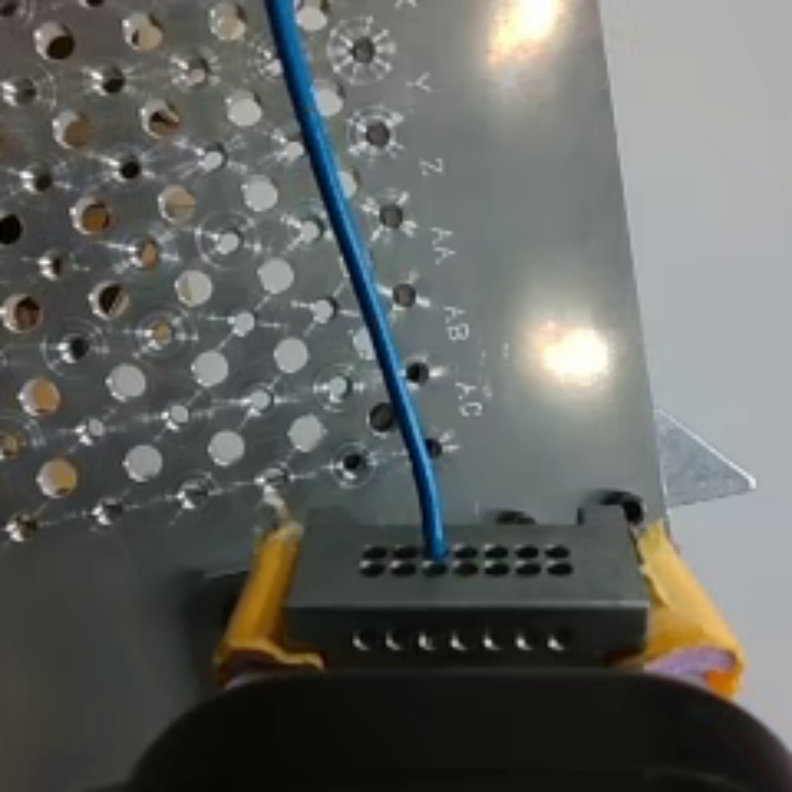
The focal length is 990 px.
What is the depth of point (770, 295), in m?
0.301
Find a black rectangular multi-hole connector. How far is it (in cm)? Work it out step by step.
Position in the image: (529, 598)
Edges: (292, 595), (645, 595)
Span in pixels = 645 − 292 = 353 px
Physical span ≈ 4.2 cm
Distance from the camera = focal length × physical span / span in pixels = 990 × 4.2 / 353 = 11.8 cm
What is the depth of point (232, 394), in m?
0.246
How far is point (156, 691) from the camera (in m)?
0.249
